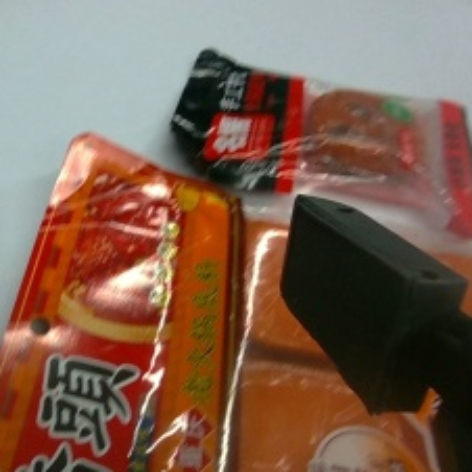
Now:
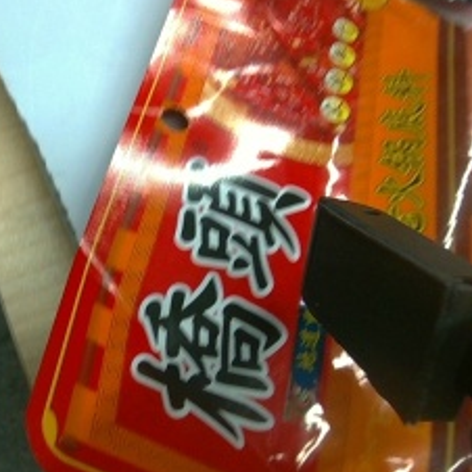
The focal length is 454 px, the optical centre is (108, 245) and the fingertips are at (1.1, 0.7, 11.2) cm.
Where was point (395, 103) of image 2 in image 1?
[201, 286]
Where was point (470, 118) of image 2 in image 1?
[247, 294]
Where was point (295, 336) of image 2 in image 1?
out of view
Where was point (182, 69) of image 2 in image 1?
[44, 288]
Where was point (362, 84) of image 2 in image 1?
[180, 272]
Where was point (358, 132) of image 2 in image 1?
[176, 312]
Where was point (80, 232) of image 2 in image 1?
out of view
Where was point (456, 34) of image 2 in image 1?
[240, 226]
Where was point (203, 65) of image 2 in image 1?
[60, 281]
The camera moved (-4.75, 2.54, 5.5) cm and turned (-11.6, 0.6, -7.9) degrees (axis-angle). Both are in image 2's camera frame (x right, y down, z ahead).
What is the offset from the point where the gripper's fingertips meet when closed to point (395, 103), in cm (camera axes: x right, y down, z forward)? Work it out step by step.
Match in image 1: (201, 286)
Lens distortion: small
Corrected for the turn = (201, 286) rotated by (11.6, -0.6, 7.9) degrees = (196, 206)
Parallax in x = 196 − 395 = -199 px
Pixels from centre = 196 − 108 = 88 px
Depth = (focal length × move right − pixels from centre × move ahead) ÷ parallax = (454 × (-4.75) − 88 × 5.5) ÷ (-199) = (-2156.5 − 484) ÷ (-199) = -2640.5 ÷ (-199) = 13.3 cm
Right of the camera = (x − centre x) × depth ÷ focal length = (395 − 108) × 13.3 ÷ 454 = 8.4 cm
Down from the camera = (y − centre y) × depth ÷ focal length = (103 − 245) × 13.3 ÷ 454 = -4.2 cm
Offset = (right, down, depth) − fingertips = (8.4, -4.2, 13.3) − (1.1, 0.7, 11.2) = (7.3, -4.9, 2.1) cm
If I closed now, would that point be between the fingertips? no
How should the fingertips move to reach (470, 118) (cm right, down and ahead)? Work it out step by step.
Match in image 1: (247, 294)
Lens distortion: small
Corrected for the turn = (247, 294) rotated by (11.6, -0.6, 7.9) degrees = (239, 220)
Parallax in x = 239 − 470 = -231 px
Pixels from centre = 239 − 108 = 131 px
Depth = (focal length × move right − pixels from centre × move ahead) ÷ parallax = (454 × (-4.75) − 131 × 5.5) ÷ (-231) = (-2156.5 − 720.5) ÷ (-231) = -2877 ÷ (-231) = 12.5 cm
Right of the camera ≈ 10.1 cm
Down from the camera ≈ -3.6 cm
Offset = (right, down, depth) − fingertips = (10.1, -3.6, 12.5) − (1.1, 0.7, 11.2) = (9.0, -4.3, 1.3) cm
If I closed now, would that point be between the fingertips? no
